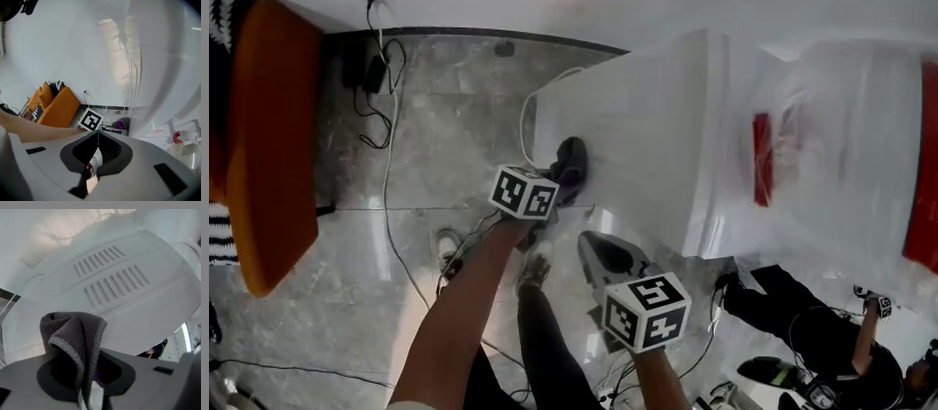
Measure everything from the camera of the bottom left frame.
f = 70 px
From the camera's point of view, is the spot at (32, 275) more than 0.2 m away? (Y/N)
Y

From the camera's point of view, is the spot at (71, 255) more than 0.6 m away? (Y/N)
N

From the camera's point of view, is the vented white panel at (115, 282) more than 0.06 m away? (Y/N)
Y

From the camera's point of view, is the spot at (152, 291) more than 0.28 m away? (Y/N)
N

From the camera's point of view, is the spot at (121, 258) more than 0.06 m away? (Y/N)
Y

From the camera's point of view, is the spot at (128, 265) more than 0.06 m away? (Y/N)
Y

